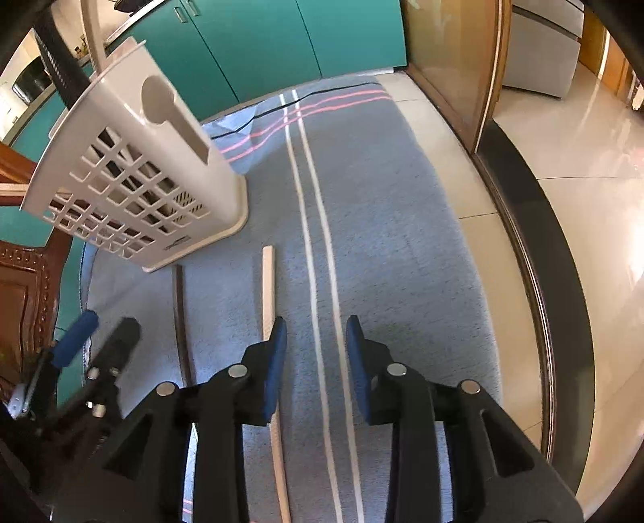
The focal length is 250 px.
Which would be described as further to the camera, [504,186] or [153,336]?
[504,186]

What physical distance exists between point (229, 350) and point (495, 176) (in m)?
0.825

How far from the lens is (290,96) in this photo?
0.698ft

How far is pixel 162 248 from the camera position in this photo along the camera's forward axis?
0.185 m

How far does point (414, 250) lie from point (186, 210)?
152 millimetres

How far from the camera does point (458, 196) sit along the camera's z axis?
2.053 ft

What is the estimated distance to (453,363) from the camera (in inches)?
4.17

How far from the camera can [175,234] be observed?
173 millimetres

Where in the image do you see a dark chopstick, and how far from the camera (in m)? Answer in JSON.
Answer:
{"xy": [180, 322], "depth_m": 0.170}

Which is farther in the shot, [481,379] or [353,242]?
[353,242]

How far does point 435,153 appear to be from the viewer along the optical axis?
69.8 cm

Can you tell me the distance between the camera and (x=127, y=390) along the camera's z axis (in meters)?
0.160

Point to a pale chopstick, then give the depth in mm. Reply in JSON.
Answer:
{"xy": [268, 290], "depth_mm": 158}

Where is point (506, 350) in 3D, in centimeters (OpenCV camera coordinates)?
(46.4, 22.3, 45.5)

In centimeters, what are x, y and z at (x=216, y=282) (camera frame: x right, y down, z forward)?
(-7.7, 1.6, 17.5)

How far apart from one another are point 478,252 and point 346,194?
0.566 meters

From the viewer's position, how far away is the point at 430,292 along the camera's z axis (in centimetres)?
12.4

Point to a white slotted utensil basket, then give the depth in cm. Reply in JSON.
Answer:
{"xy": [136, 169], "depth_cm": 10.7}

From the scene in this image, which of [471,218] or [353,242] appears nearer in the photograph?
[353,242]

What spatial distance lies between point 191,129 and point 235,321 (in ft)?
0.450
